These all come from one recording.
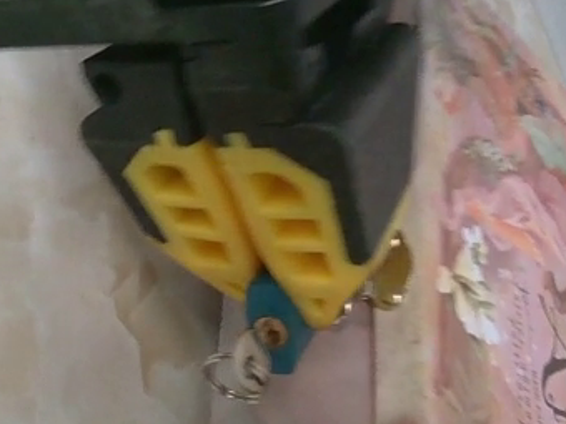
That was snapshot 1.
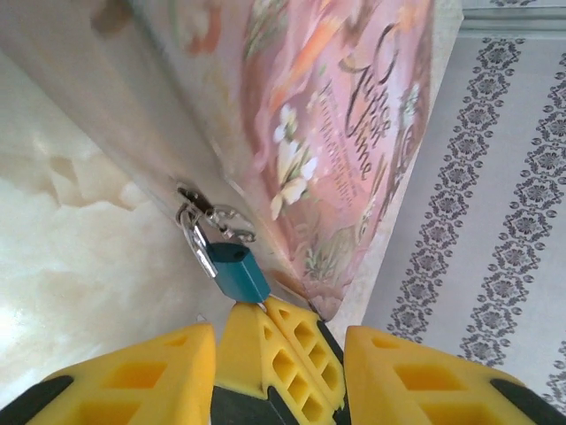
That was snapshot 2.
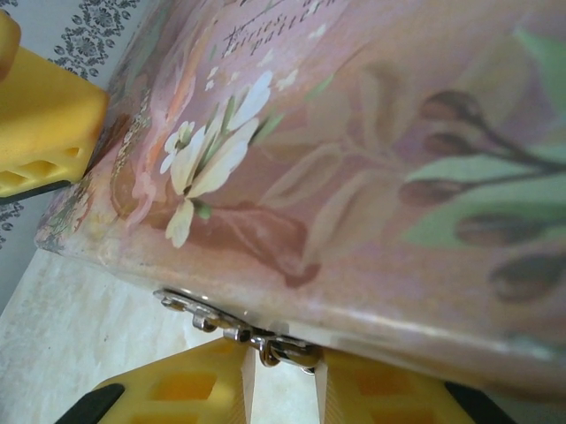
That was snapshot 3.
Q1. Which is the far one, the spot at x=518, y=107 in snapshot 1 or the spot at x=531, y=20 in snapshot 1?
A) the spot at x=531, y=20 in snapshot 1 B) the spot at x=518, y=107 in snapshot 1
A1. A)

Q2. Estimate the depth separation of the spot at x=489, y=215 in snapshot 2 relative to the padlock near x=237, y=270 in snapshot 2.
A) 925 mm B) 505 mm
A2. B)

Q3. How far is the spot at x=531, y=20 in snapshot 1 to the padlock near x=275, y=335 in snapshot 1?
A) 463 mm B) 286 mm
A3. A)

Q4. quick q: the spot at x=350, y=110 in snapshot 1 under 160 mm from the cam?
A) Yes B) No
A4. A)

